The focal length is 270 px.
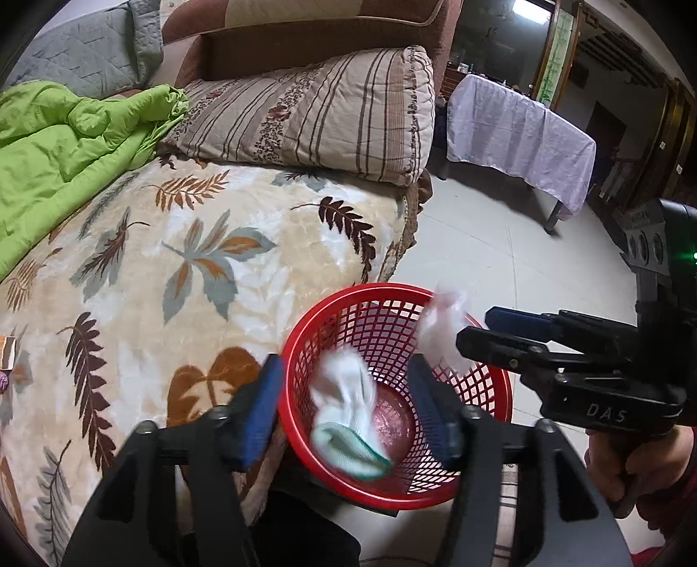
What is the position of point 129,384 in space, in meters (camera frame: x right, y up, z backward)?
(-0.184, -0.080, -0.161)

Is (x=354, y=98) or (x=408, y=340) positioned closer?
(x=408, y=340)

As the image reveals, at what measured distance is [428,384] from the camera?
0.092 m

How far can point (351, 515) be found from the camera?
1.433ft

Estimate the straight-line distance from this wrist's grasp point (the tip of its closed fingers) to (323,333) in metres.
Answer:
0.125

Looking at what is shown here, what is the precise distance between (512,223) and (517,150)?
477 millimetres

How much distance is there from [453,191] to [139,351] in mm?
1719

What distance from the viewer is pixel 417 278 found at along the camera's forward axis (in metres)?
0.944

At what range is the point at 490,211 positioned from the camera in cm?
143.0

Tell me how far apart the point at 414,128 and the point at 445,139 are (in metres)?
1.337

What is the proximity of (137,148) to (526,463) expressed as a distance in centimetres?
74.7

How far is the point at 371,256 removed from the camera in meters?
0.358

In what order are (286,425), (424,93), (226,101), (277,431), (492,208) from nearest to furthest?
(286,425), (277,431), (424,93), (226,101), (492,208)

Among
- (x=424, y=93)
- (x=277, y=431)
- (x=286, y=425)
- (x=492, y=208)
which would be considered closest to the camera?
(x=286, y=425)

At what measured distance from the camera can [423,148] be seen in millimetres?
397

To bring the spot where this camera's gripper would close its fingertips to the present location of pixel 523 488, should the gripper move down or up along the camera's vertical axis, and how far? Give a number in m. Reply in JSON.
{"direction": "down", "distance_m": 0.025}

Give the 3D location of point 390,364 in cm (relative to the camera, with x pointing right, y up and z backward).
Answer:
(5.3, -8.9, -31.2)

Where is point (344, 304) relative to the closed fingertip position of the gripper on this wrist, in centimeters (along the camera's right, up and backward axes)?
(-0.1, 2.2, -12.5)

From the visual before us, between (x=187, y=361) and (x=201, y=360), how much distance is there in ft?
0.044

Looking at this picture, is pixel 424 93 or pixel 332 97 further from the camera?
pixel 332 97

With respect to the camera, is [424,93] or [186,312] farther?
[424,93]

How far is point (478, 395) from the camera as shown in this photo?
0.235m

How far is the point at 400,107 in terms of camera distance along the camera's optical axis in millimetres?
356

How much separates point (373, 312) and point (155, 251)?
27.1cm

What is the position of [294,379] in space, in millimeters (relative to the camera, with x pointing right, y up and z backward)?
(-42, -72, -207)

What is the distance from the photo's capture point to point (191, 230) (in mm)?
300

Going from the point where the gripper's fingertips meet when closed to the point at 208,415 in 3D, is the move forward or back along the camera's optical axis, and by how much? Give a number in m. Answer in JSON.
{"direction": "back", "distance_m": 0.060}
